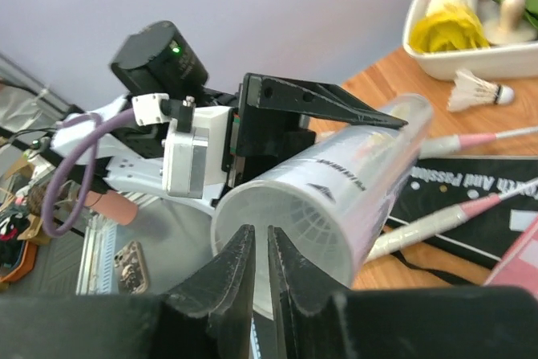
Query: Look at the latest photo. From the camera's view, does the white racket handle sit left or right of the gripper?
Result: right
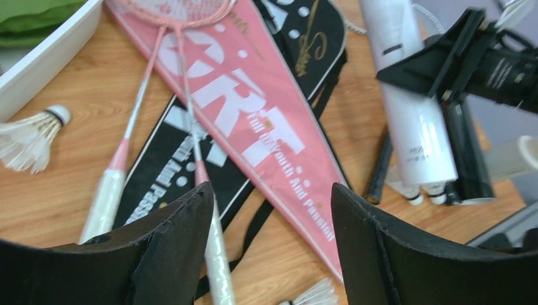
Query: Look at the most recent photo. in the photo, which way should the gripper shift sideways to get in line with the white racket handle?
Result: left
